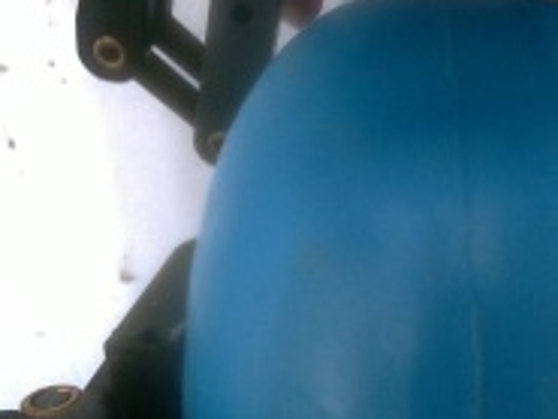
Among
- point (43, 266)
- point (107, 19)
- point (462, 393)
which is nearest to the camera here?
point (462, 393)

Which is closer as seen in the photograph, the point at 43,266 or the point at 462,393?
the point at 462,393

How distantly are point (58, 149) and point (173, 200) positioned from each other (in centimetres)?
5.4

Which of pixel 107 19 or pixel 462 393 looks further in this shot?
pixel 107 19

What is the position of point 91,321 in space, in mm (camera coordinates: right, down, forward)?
(-89, 54, 324)

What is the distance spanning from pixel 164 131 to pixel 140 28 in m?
0.188

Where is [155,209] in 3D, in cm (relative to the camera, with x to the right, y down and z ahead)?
(-5.4, 0.1, 30.0)

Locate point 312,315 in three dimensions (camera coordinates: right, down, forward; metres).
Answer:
(0.003, 0.010, 0.060)

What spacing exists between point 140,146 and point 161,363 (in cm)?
22.3

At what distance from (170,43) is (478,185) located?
0.069m

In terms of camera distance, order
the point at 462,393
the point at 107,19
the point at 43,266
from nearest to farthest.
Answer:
1. the point at 462,393
2. the point at 107,19
3. the point at 43,266

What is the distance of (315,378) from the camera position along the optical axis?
0.060 metres

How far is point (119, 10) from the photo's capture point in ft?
0.331

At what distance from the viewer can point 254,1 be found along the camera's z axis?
98 mm

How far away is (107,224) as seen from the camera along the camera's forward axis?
30.7 centimetres

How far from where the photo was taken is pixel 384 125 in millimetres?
60

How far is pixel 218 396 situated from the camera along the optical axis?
0.066 metres

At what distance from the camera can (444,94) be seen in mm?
60

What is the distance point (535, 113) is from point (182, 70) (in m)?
0.071

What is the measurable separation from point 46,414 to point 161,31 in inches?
2.45

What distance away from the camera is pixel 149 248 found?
30.7 cm

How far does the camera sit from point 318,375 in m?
0.060
